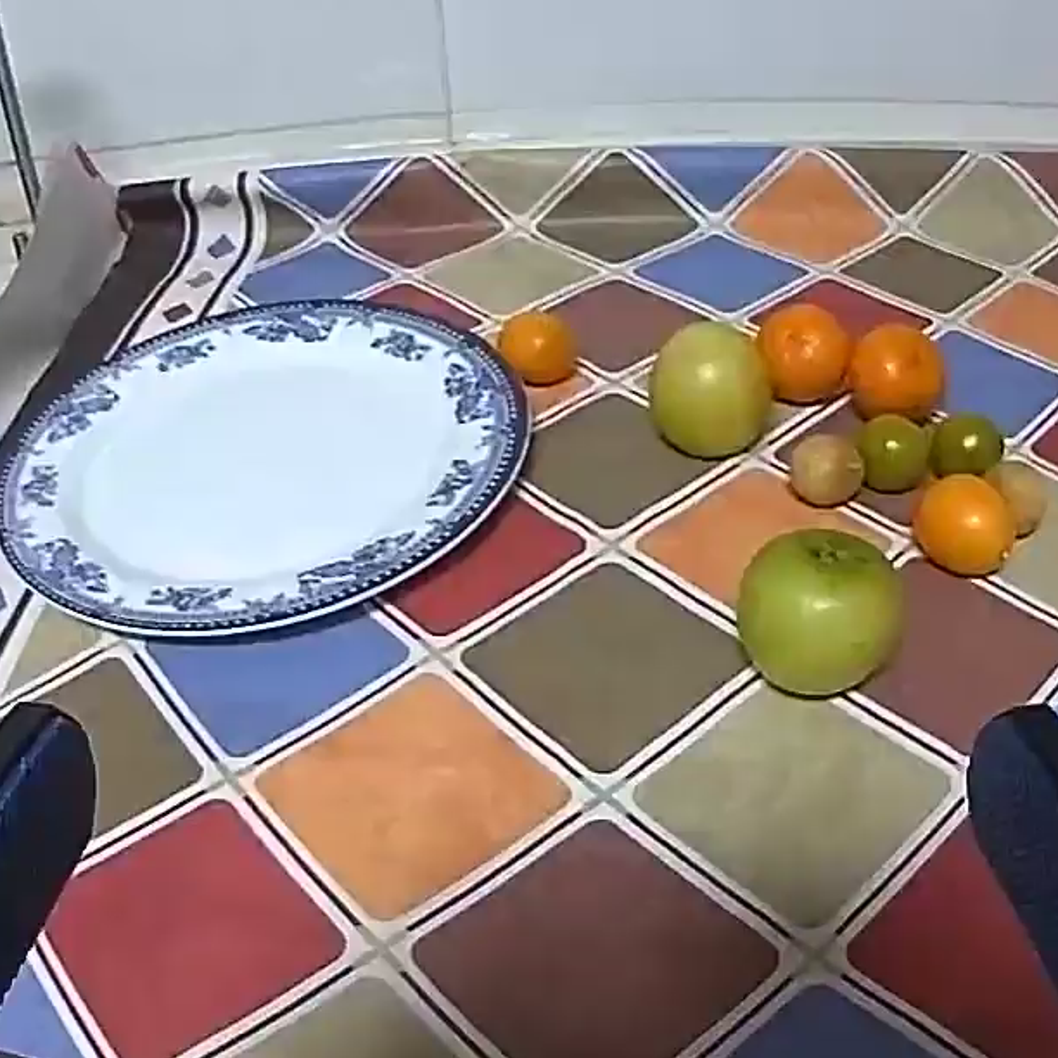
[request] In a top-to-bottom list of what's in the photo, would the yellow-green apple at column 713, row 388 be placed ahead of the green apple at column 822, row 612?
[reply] Yes.
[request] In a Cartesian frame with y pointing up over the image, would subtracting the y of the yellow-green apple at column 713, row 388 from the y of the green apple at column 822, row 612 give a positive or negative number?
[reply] Negative.
